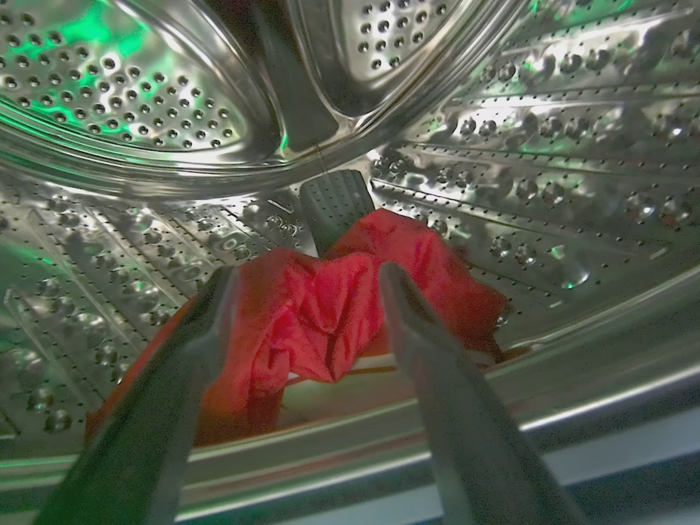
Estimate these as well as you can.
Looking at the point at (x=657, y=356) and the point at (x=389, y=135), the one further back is the point at (x=389, y=135).
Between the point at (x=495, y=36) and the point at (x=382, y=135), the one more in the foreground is the point at (x=495, y=36).
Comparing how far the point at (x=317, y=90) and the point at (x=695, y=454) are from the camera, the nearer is the point at (x=695, y=454).
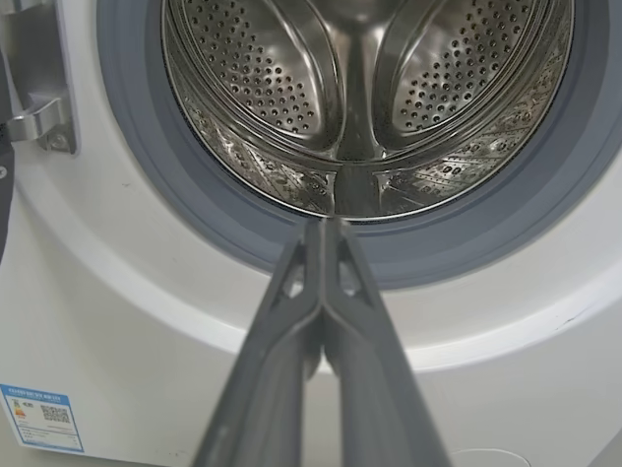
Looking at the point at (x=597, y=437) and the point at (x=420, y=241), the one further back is the point at (x=597, y=437).
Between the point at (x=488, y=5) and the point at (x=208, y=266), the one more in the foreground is the point at (x=208, y=266).
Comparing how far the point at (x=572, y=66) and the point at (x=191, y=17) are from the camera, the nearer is the point at (x=572, y=66).
